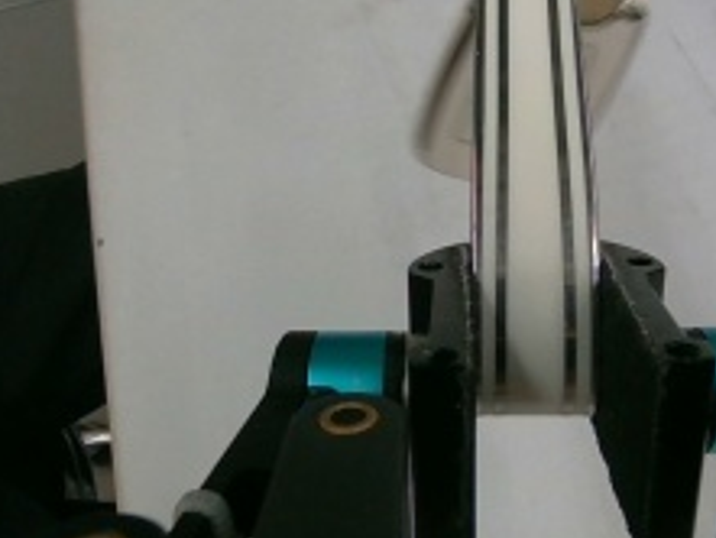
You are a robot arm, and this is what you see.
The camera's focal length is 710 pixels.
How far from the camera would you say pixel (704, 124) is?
26.6 cm
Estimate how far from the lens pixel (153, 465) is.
26.1 cm
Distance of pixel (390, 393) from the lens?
7.5 cm
